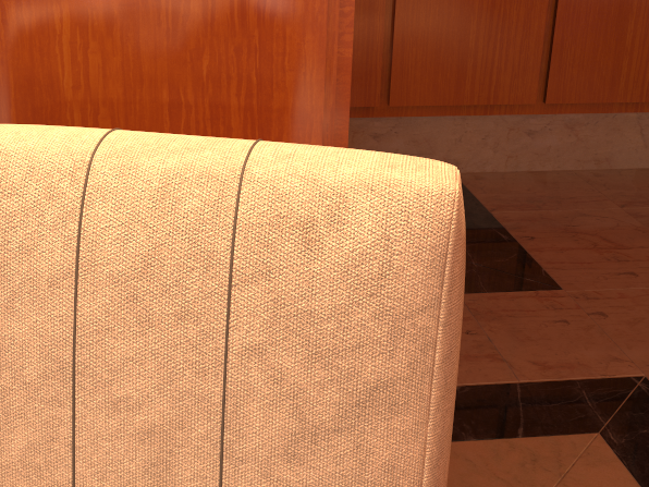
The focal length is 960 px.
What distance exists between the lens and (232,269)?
0.86m

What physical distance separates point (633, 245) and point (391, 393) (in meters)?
2.59

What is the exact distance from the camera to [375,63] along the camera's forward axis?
3.65m

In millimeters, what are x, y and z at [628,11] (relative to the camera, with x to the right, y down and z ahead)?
(1162, -889, 3747)

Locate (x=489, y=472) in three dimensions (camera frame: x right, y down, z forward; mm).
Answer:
(347, 483, 2076)

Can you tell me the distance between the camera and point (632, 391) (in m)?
2.41

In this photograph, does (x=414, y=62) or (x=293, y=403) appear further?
(x=414, y=62)

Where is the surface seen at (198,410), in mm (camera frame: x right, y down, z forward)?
(-116, 154, 888)

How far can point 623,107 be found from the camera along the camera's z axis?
393cm

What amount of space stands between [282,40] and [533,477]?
117 centimetres

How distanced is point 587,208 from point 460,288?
112 inches

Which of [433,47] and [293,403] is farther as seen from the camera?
[433,47]

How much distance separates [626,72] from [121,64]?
2.95m

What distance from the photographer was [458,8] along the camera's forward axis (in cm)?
362

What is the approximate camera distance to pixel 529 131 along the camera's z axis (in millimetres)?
3920

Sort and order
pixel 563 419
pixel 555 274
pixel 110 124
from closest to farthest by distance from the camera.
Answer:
1. pixel 110 124
2. pixel 563 419
3. pixel 555 274

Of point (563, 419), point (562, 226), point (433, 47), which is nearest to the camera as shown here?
point (563, 419)

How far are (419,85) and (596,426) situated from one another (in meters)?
1.79

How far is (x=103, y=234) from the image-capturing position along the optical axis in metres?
0.87

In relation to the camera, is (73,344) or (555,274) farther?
(555,274)

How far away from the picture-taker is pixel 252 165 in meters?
0.88

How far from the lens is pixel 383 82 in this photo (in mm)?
3708

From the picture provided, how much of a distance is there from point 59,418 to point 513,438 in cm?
148
